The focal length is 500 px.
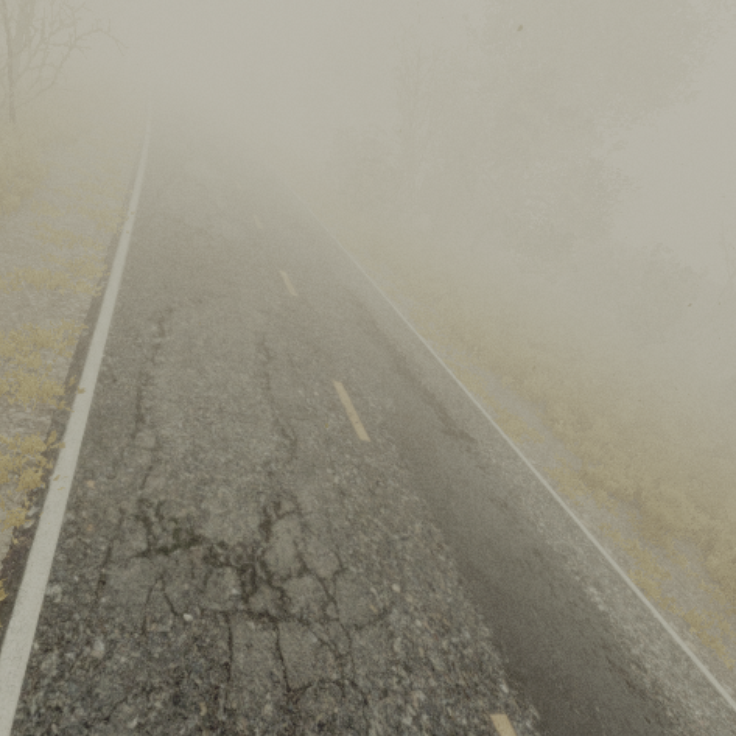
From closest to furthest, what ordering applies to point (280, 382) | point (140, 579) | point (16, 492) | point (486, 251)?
point (140, 579), point (16, 492), point (280, 382), point (486, 251)

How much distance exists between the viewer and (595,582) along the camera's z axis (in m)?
6.87

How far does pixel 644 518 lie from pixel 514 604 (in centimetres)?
499

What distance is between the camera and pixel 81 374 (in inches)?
227

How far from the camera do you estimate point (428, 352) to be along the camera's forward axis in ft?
39.7

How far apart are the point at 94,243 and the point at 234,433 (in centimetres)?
582

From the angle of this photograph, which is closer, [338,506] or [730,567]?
[338,506]

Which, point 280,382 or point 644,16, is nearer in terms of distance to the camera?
point 280,382

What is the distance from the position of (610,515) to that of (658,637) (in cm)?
293

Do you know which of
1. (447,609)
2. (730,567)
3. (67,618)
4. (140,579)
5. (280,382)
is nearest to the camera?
(67,618)

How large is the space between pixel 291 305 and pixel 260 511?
6.01 meters

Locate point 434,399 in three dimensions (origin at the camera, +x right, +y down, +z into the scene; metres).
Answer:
(1.24, 0.56, 9.66)

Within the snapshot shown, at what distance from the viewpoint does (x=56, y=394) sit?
5.40 metres

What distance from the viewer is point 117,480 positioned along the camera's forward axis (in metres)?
4.68

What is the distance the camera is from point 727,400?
23.6m

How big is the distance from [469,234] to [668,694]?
114ft

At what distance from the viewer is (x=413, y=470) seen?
23.1 ft

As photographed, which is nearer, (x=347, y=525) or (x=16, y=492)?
(x=16, y=492)

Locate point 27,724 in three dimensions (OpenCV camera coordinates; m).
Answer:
(-2.02, 2.10, 2.94)

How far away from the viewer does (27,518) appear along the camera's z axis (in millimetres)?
4038

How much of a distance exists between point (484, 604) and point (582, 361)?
15969 mm

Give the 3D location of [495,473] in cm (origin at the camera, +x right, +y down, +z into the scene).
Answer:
(199, 165, 818)
